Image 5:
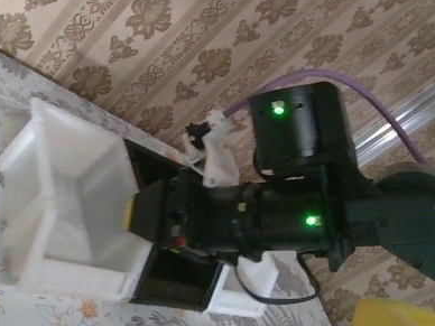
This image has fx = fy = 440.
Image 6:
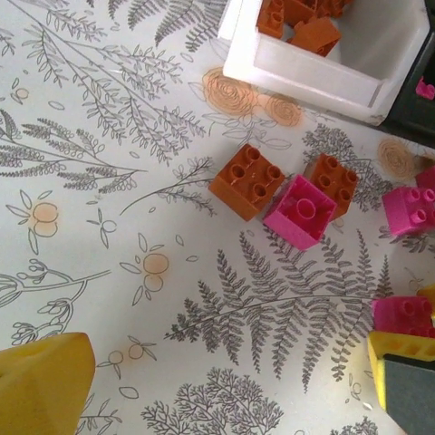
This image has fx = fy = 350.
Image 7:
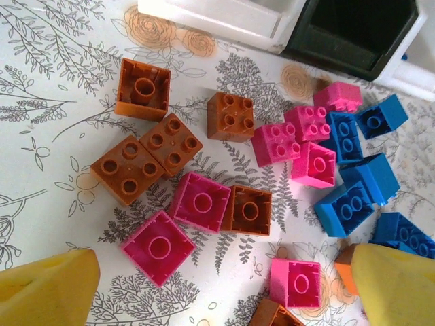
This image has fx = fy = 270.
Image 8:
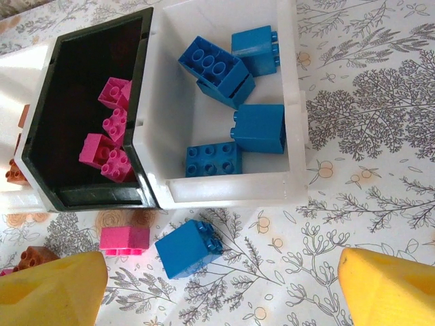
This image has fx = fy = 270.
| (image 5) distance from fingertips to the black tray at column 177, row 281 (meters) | 0.326 |
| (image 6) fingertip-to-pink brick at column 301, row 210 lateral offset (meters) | 0.022 right |
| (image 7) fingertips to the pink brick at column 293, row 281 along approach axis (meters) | 0.064 |
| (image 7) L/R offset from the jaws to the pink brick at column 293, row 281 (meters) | 0.051 right |
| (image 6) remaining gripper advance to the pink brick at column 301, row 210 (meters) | 0.124 |
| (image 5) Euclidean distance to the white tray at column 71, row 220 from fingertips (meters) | 0.393 |
